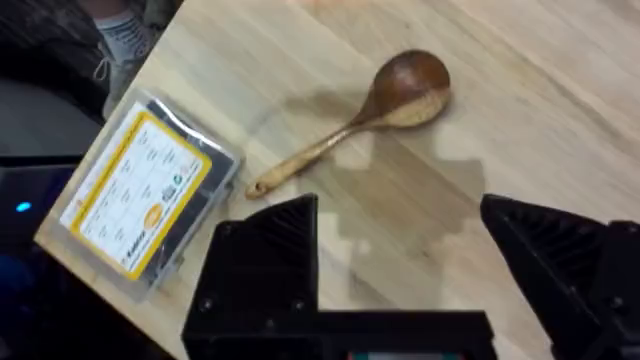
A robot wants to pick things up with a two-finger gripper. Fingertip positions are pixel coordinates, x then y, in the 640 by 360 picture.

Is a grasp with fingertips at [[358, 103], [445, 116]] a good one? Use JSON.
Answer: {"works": true}

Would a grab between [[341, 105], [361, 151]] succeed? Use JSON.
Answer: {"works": true}

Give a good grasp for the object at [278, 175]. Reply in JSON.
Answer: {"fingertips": [[332, 120], [346, 152]]}

